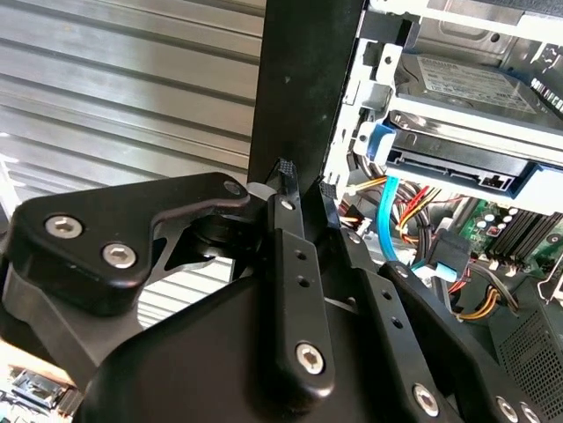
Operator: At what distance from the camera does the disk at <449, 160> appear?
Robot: Relative to the camera, the disk at <449, 160> sits at a depth of 0.169 m.
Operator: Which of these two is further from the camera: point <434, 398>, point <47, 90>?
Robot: Of the pair point <434, 398> and point <47, 90>, the one farther out is point <47, 90>.
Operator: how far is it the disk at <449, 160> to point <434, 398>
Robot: The estimated distance from point <434, 398> to the disk at <449, 160> is 0.130 m.
